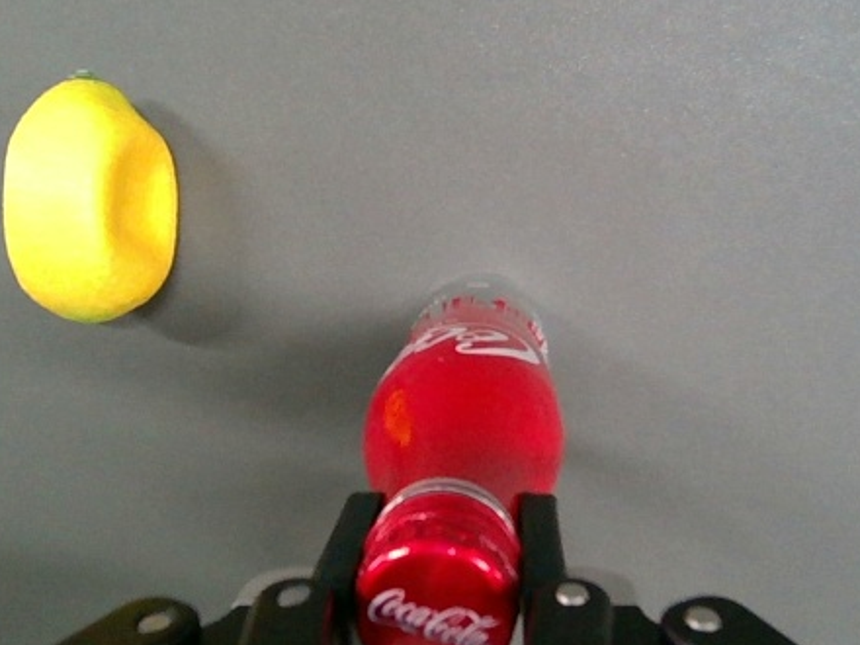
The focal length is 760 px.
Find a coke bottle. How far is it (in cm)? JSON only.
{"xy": [464, 423], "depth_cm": 15.6}
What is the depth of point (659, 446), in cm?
30.4
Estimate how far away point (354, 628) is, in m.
0.119
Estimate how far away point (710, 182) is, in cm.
28.9
